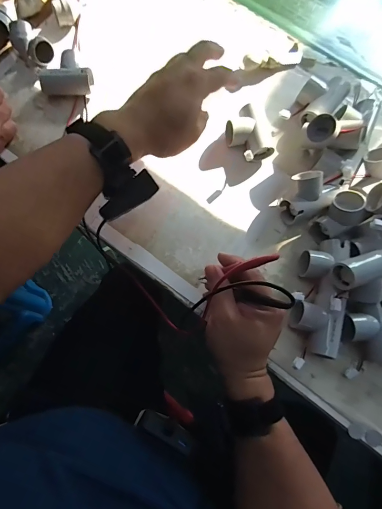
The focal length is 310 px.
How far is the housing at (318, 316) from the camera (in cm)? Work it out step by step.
Endpoints: (330, 273), (316, 355)
Real size ≈ 10.3 cm
Size in the image = √((330 - 316)² + (355 - 273)²) = 83 px
Distance from the camera = focal length · real size / size in the image = 310 · 10.3 / 83 = 38.5 cm
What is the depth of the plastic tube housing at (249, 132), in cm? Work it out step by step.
Endpoints: (249, 103), (249, 162)
Real size ≈ 8.3 cm
Size in the image = 162 - 103 = 59 px
Distance from the camera = focal length · real size / size in the image = 310 · 8.3 / 59 = 43.6 cm
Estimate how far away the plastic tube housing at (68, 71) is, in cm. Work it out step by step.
Endpoints: (38, 74), (93, 74)
Real size ≈ 8.2 cm
Size in the image = 93 - 38 = 55 px
Distance from the camera = focal length · real size / size in the image = 310 · 8.2 / 55 = 46.2 cm
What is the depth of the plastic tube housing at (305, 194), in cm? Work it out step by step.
Endpoints: (281, 199), (333, 199)
Real size ≈ 6.8 cm
Size in the image = 333 - 281 = 52 px
Distance from the camera = focal length · real size / size in the image = 310 · 6.8 / 52 = 40.5 cm
